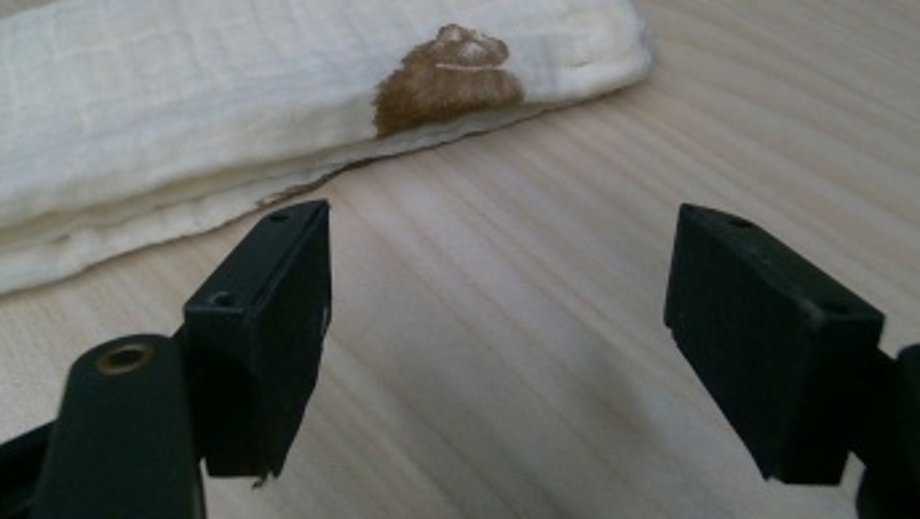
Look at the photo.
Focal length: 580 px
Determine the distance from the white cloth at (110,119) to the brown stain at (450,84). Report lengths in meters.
0.091 m.
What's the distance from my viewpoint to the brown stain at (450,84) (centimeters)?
14.9 cm.
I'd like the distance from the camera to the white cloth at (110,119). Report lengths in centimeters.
15.4 cm.
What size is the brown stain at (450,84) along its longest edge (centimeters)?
3.7 cm.
